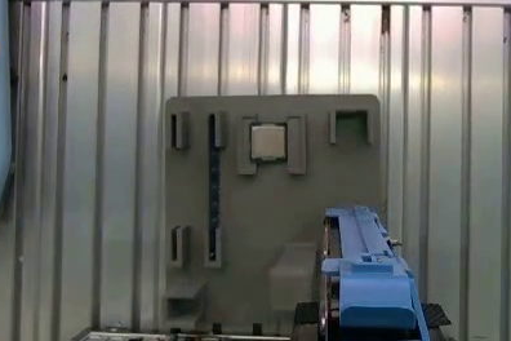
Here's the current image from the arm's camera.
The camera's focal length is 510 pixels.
grey fixture plate position in the image = (x=270, y=200)
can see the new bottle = false
